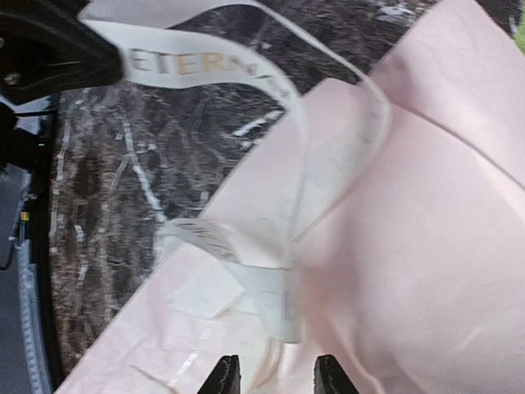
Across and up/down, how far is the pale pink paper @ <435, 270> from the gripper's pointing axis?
2.2 in right, 1.0 in up.
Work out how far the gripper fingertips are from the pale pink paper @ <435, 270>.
2.6 in.
